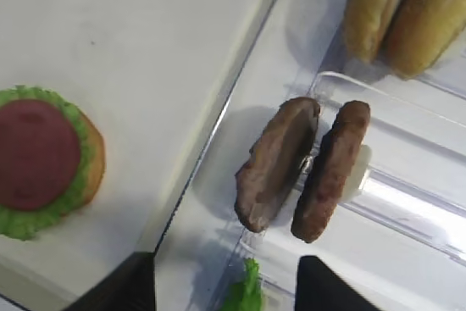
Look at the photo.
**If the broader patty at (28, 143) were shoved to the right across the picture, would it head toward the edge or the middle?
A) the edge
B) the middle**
B)

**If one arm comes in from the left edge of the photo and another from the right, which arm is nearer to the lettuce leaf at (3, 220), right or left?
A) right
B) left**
B)

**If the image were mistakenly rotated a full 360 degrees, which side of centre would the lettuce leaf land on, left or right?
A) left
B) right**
A)

